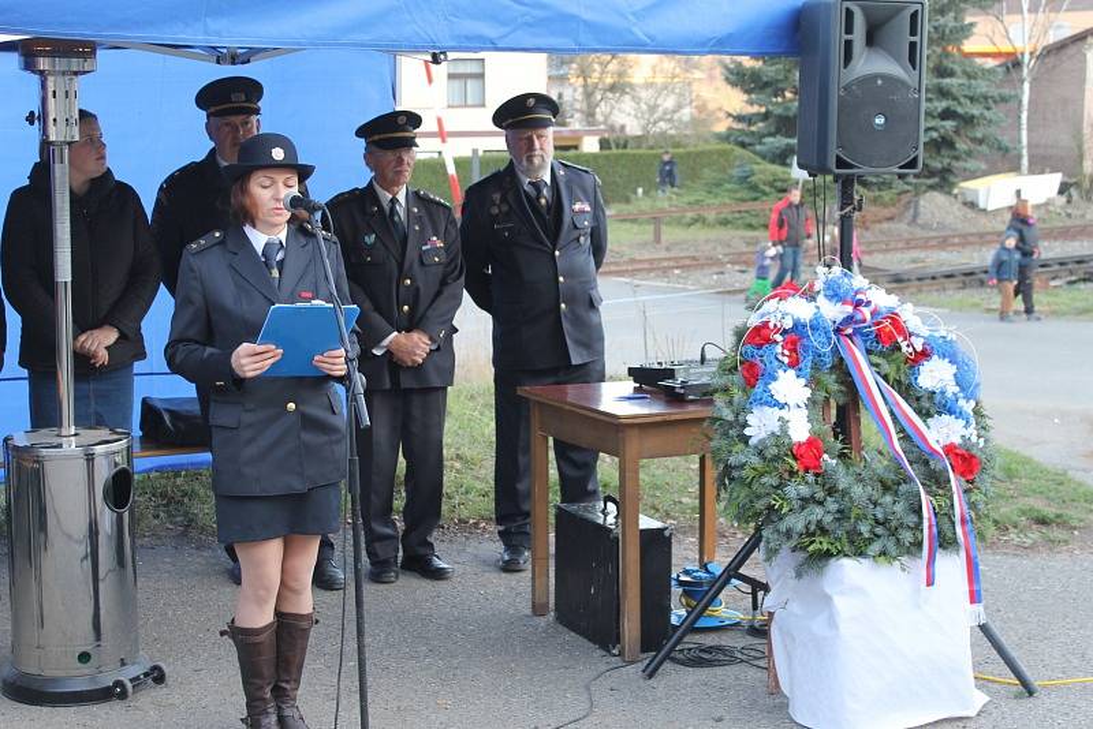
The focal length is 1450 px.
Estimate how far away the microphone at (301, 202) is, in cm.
399.8
